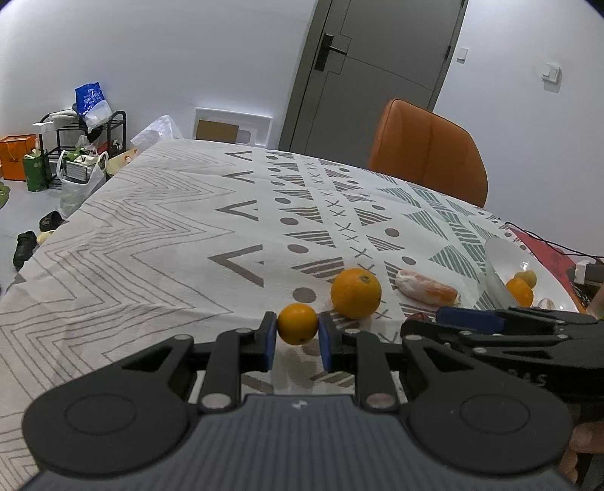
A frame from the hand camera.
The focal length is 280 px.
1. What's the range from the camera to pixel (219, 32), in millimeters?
1160 mm.
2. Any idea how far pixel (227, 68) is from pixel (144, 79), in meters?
0.515 m.
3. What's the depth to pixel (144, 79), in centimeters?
125.2 cm.
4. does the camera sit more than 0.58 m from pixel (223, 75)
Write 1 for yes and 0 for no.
1
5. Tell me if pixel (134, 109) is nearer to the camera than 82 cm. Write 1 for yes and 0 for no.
0
